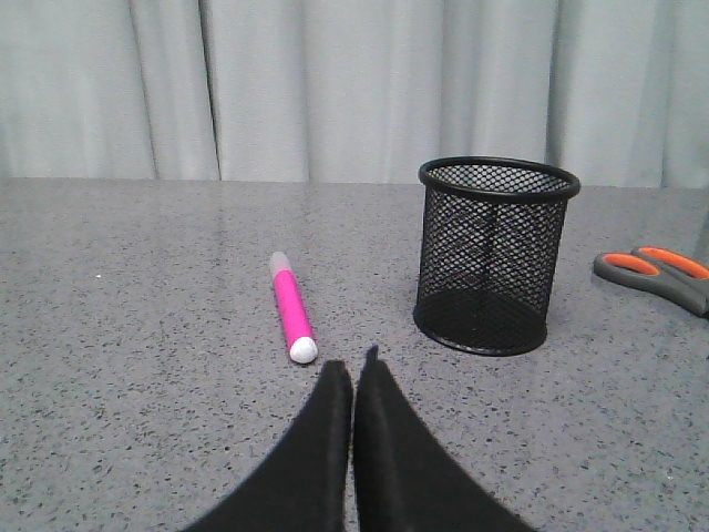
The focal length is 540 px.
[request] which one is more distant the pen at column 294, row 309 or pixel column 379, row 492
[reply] the pen at column 294, row 309
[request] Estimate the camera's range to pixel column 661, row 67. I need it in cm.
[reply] about 64.2 cm
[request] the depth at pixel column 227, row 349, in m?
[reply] about 0.308 m
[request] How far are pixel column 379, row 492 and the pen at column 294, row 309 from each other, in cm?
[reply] about 25.9 cm
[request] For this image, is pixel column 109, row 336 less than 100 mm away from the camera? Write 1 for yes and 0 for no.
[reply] 0
